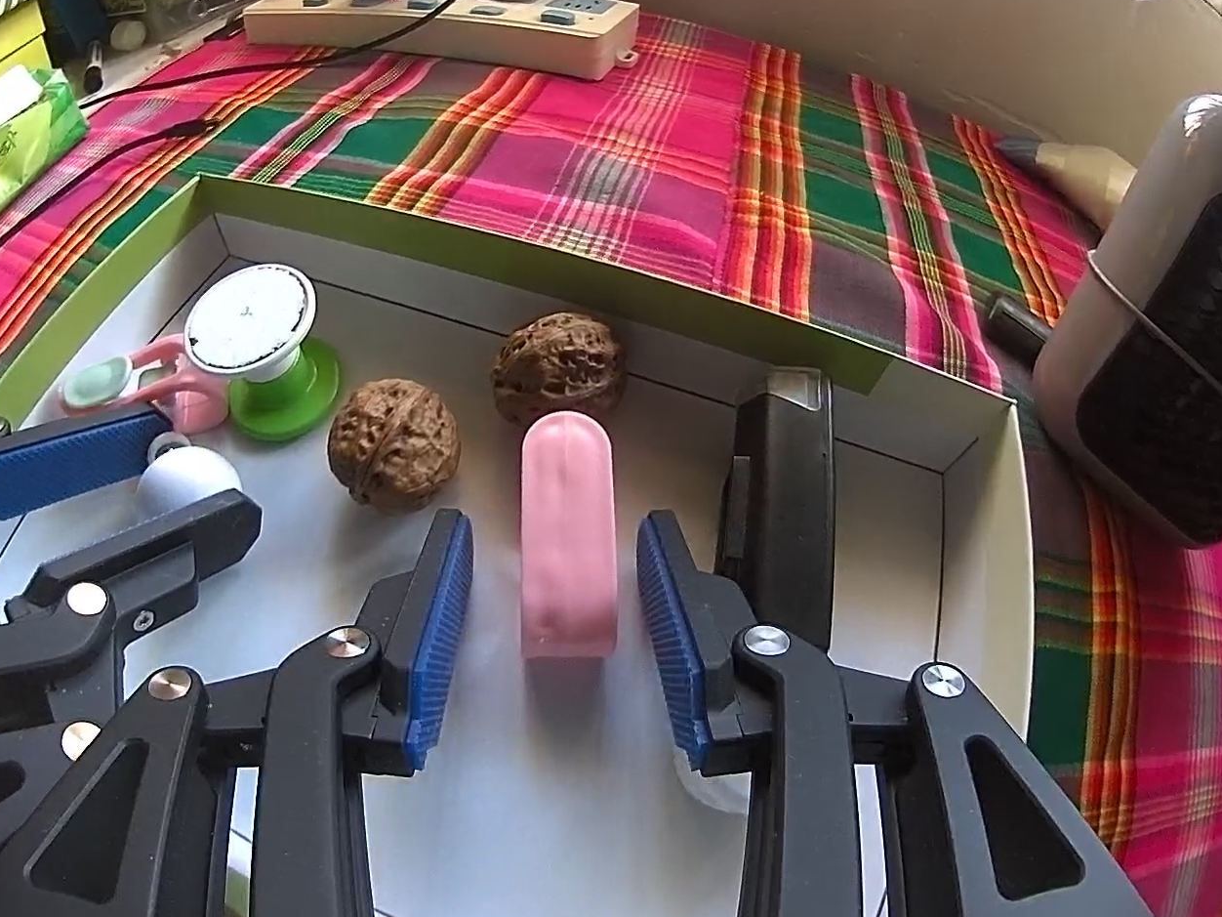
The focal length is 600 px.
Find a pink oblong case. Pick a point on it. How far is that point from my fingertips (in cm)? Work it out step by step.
Where the fingertips would meet: at (554, 542), depth ≈ 12.9 cm
Pink oblong case: at (569, 528), depth ≈ 10.6 cm
Forward = object depth − fingertip depth = 10.6 − 12.9 = -2.3 cm
Right of the fingertips ≈ 0.3 cm
Down from the fingertips ≈ -0.9 cm
Straight-line distance = √(forward² + right² + down²) = √((-2.3)² + 0.3² + (-0.9)²) = 2.5 cm
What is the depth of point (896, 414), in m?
0.13
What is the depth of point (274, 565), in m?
0.12
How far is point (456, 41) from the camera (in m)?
0.28
